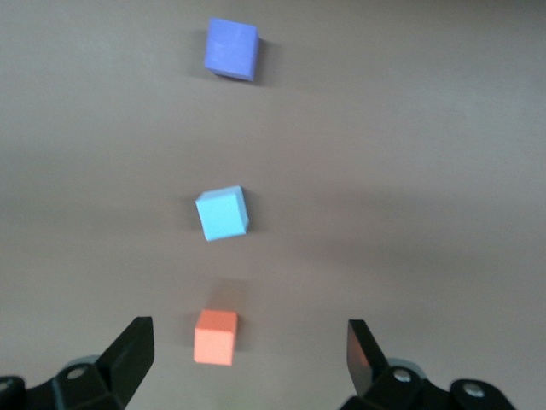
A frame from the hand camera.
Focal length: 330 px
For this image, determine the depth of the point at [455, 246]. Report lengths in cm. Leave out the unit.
55.4

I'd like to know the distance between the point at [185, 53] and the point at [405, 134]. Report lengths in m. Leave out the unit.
0.350

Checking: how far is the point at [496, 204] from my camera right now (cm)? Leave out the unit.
53.6

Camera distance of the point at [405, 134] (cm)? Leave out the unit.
50.6

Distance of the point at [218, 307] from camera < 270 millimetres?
nope

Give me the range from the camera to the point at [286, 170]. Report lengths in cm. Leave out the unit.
51.9

